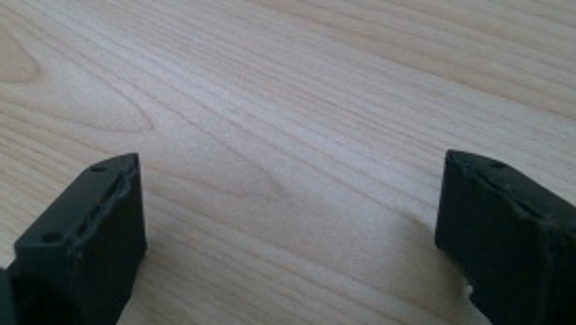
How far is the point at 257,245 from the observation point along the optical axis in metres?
0.107

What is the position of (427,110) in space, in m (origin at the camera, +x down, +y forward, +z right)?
(-0.015, 0.129, 0.039)

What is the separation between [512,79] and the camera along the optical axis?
0.137 meters

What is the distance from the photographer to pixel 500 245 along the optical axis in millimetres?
76

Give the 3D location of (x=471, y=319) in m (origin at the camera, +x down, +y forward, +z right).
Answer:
(0.035, 0.103, 0.040)

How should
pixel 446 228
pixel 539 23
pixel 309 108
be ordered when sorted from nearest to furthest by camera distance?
1. pixel 446 228
2. pixel 309 108
3. pixel 539 23

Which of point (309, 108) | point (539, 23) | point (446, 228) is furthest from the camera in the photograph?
point (539, 23)

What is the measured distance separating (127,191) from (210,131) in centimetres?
4.5

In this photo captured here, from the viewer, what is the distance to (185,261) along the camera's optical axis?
0.104m

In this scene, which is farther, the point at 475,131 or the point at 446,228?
the point at 475,131

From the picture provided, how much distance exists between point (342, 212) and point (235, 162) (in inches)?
1.18

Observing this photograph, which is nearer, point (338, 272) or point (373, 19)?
point (338, 272)

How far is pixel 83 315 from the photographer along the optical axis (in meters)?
0.062

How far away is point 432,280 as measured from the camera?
106 mm

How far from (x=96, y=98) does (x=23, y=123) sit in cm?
2.0

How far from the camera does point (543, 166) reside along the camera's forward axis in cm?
12.3

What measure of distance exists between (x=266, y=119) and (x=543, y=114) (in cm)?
7.8

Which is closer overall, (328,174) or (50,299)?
(50,299)

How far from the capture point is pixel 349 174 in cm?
11.8

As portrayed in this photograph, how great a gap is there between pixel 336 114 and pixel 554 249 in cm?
6.9

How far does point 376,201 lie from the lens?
115 mm

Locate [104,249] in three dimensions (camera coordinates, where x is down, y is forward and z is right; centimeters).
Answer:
(1.4, 6.9, -2.9)
